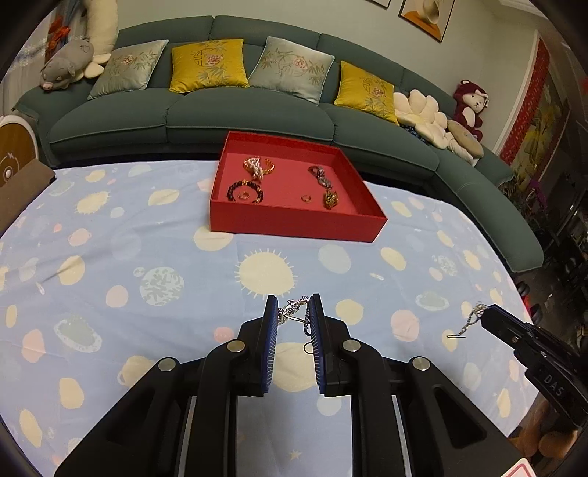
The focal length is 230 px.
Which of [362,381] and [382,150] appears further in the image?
[382,150]

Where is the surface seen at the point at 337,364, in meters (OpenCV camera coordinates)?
(0.015, 0.042, 0.073)

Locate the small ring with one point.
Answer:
(305,198)

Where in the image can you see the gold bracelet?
(256, 166)

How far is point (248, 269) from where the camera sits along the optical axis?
9.91 inches

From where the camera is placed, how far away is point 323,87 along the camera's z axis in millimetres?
1104

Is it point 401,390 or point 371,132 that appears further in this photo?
point 371,132

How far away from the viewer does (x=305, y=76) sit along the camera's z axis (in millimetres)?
983

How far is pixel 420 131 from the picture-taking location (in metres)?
1.132

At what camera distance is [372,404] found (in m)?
0.052

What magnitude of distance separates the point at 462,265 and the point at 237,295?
0.425 m

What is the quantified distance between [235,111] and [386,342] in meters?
0.894

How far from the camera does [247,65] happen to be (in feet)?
3.176

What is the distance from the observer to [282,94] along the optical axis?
965 millimetres

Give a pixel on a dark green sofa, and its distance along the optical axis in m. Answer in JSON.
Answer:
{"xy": [257, 114], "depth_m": 0.781}

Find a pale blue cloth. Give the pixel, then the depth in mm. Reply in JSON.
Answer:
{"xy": [129, 228], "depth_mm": 243}

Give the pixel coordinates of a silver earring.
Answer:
(292, 311)

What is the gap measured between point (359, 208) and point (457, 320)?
0.251m

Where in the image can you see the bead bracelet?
(246, 192)

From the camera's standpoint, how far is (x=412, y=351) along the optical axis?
224 mm

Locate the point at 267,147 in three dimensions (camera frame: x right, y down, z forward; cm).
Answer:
(-5.7, -20.4, 43.3)

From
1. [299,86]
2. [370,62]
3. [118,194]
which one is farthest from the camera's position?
[370,62]

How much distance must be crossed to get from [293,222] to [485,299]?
398 millimetres
